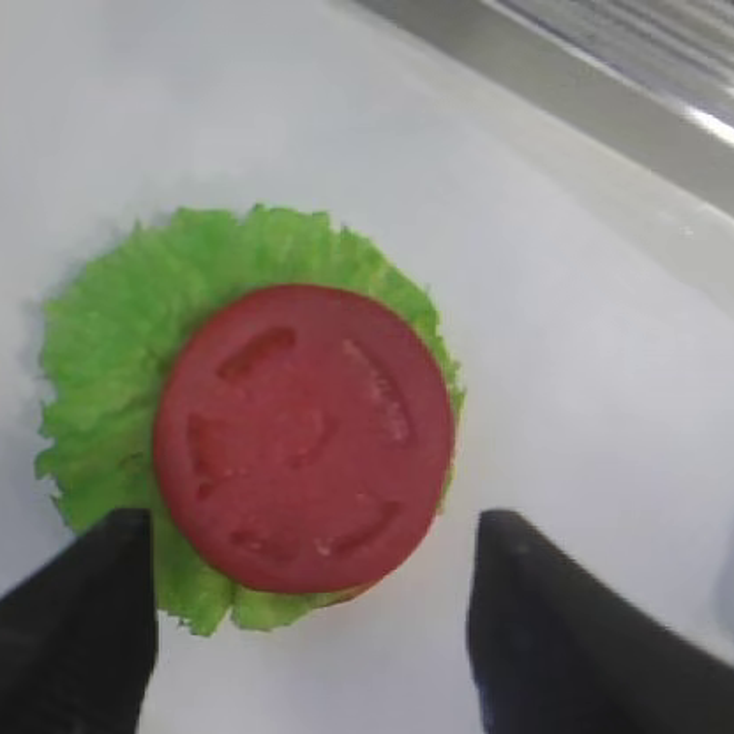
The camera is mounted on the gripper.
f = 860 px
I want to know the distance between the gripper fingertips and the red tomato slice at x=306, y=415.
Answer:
Approx. 0.104 metres.
